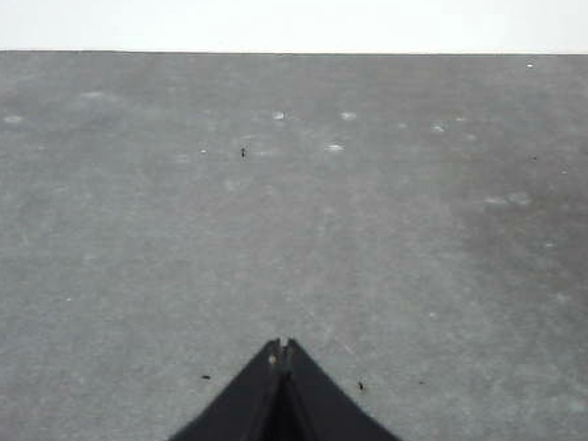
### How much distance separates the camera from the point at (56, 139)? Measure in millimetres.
494 mm

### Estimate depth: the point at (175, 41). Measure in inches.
27.8 in

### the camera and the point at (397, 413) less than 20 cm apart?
no

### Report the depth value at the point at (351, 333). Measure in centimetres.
30.2 cm

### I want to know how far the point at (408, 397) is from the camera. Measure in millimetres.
268 mm

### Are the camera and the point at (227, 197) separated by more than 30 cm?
yes

